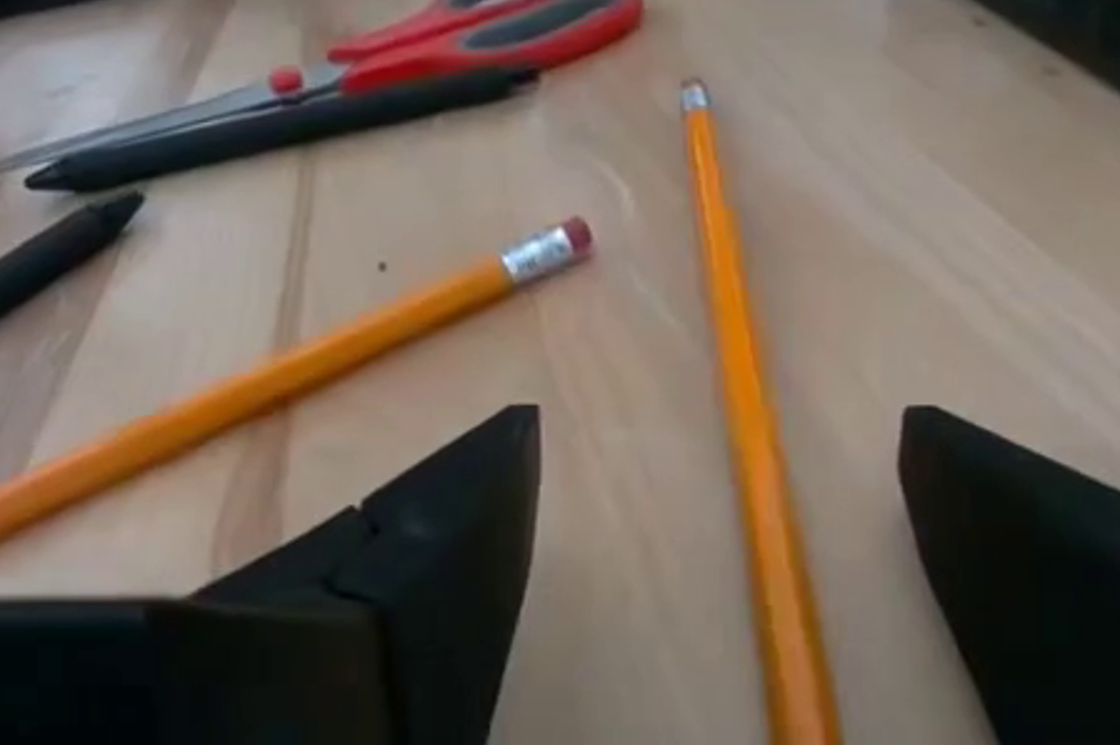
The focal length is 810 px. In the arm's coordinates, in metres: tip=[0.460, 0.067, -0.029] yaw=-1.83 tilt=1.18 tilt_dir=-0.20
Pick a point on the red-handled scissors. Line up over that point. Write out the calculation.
Red-handled scissors: at (506, 18)
Spot straight below the gripper: (724, 483)
Offset right in the picture ≈ -0.054 m
Offset up in the picture ≈ 0.167 m
Picture right, in the arm's axes = (cos(yaw), sin(yaw)) = (cos(-1.83), sin(-1.83)) = (-0.256, -0.967)
Picture up, in the arm's axes = (-sin(yaw), cos(yaw)) = (0.967, -0.256)
Move = offset right · picture right + offset up · picture up = -0.054 · (-0.256, -0.967) + 0.167 · (0.967, -0.256) = (0.175, 0.009) m
Target = tip + move = (0.460, 0.067) + (0.175, 0.009) = (0.635, 0.076) m
Length of the move = √(0.175² + 0.009²) = 0.175 m
Lined up before the move (within 0.02 m)? 0.175 ≥ 0.02, so no
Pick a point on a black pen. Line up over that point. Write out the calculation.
Black pen: at (196, 146)
Spot straight below the gripper: (724, 483)
Offset right in the picture ≈ -0.134 m
Offset up in the picture ≈ 0.118 m
Picture right, in the arm's axes = (cos(yaw), sin(yaw)) = (cos(-1.83), sin(-1.83)) = (-0.256, -0.967)
Picture up, in the arm's axes = (-sin(yaw), cos(yaw)) = (0.967, -0.256)
Move = offset right · picture right + offset up · picture up = -0.134 · (-0.256, -0.967) + 0.118 · (0.967, -0.256) = (0.148, 0.099) m
Target = tip + move = (0.460, 0.067) + (0.148, 0.099) = (0.608, 0.166) m
Length of the move = √(0.148² + 0.099²) = 0.178 m
Lined up before the move (within 0.02 m)? 0.178 ≥ 0.02, so no
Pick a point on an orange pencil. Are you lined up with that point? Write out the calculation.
Orange pencil: at (156, 436)
Spot straight below the gripper: (724, 483)
Offset right in the picture ≈ -0.094 m
Offset up in the picture ≈ 0.015 m
Picture right, in the arm's axes = (cos(yaw), sin(yaw)) = (cos(-1.83), sin(-1.83)) = (-0.256, -0.967)
Picture up, in the arm's axes = (-sin(yaw), cos(yaw)) = (0.967, -0.256)
Move = offset right · picture right + offset up · picture up = -0.094 · (-0.256, -0.967) + 0.015 · (0.967, -0.256) = (0.039, 0.087) m
Target = tip + move = (0.460, 0.067) + (0.039, 0.087) = (0.499, 0.154) m
Length of the move = √(0.039² + 0.087²) = 0.095 m
Lined up (within 0.02 m)? 0.095 ≥ 0.02, so no
